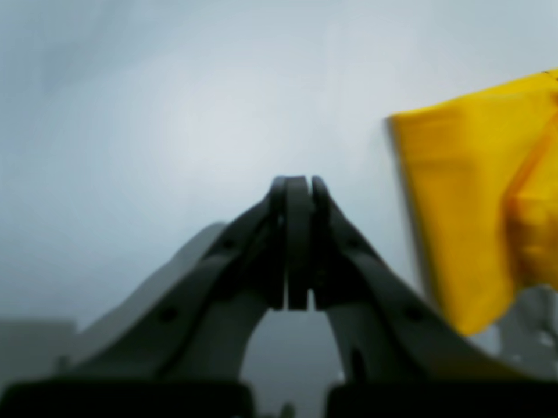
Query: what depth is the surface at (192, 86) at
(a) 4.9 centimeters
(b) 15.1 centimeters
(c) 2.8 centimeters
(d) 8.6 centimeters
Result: b
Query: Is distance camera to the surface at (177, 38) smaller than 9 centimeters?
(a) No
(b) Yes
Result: a
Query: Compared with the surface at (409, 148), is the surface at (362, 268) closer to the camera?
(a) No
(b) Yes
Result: b
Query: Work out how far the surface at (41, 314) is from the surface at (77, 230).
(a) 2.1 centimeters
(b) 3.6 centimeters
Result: b
